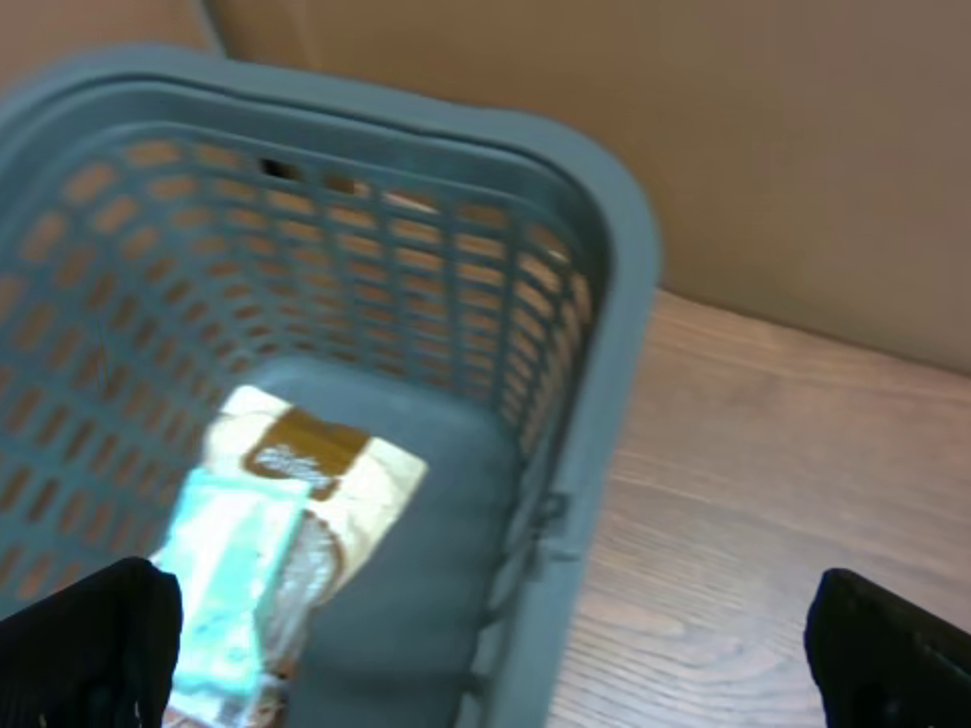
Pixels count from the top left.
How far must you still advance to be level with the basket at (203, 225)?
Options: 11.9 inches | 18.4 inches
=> 11.9 inches
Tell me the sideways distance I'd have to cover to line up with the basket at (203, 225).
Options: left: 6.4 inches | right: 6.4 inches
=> left: 6.4 inches
